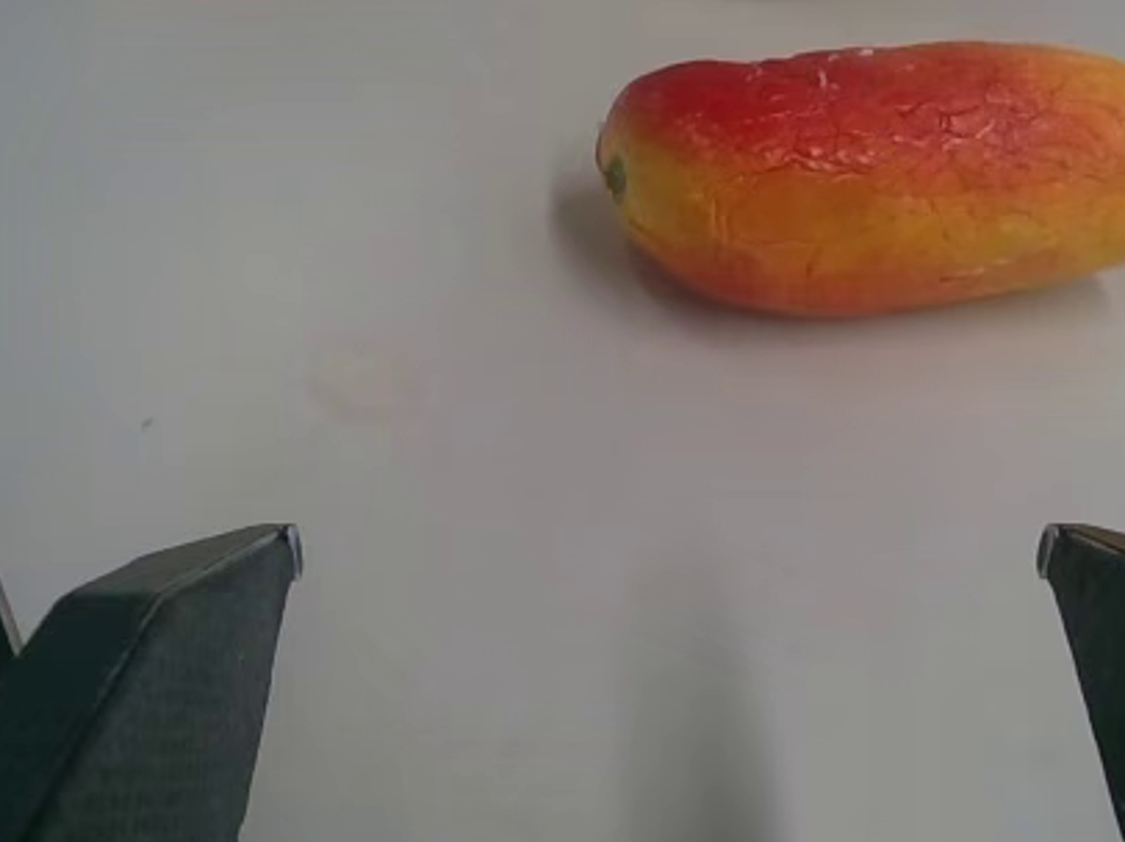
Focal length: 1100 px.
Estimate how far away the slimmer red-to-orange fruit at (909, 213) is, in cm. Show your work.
Physical size ≈ 4.4 cm
Edge pixels: (897, 49), (917, 306)
Size in pixels = √((917 - 897)² + (306 - 49)²) = 258 px
Distance = focal length · physical size / size in pixels = 1100 · 4.4 / 258 = 18.8 cm
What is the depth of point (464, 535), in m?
0.170
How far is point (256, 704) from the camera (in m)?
0.092
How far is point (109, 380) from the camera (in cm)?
17.6
